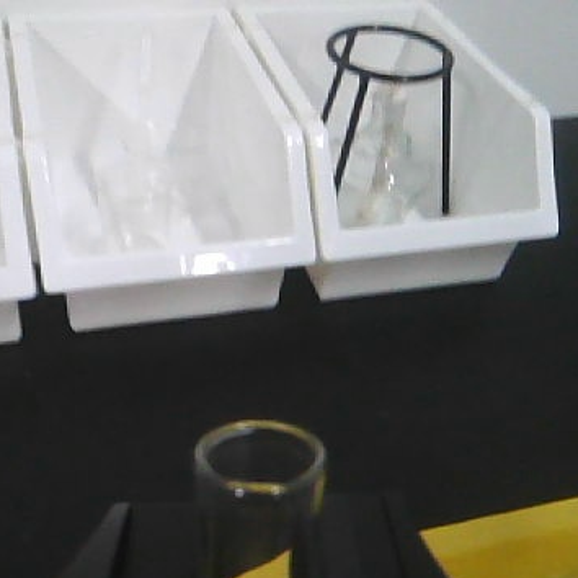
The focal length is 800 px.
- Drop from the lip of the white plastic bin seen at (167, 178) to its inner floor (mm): 103 mm
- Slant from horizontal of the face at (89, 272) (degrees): 43 degrees
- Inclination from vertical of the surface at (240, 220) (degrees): 15 degrees
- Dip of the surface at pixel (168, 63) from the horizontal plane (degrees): 87 degrees
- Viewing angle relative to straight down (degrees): 52 degrees
